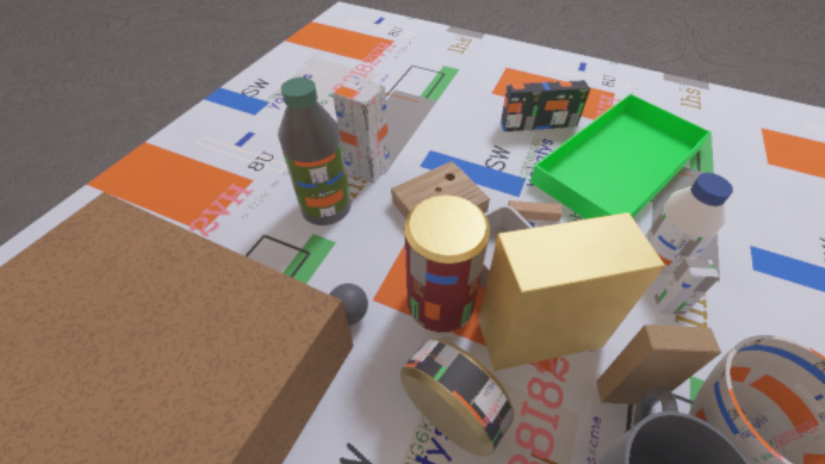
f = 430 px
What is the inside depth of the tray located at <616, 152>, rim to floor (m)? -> Roughly 0.027 m
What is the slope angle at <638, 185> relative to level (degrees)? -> Roughly 0 degrees
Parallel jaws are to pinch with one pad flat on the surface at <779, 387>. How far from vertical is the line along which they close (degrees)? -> Roughly 80 degrees
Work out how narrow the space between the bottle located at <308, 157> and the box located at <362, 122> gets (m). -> Roughly 0.027 m
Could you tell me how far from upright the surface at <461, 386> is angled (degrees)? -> Roughly 83 degrees
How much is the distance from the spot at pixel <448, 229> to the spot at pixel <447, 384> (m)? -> Roughly 0.108 m
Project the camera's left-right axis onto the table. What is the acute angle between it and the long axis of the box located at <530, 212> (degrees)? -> Roughly 7 degrees
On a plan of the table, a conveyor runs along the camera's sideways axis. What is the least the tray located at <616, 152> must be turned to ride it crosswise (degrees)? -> Roughly 49 degrees
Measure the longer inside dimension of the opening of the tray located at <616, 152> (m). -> Roughly 0.226 m
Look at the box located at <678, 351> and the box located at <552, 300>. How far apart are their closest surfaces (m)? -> Roughly 0.026 m
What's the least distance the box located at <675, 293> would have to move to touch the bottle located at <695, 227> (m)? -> Roughly 0.026 m
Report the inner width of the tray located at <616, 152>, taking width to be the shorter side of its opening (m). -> Roughly 0.115 m
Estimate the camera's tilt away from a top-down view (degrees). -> Roughly 38 degrees
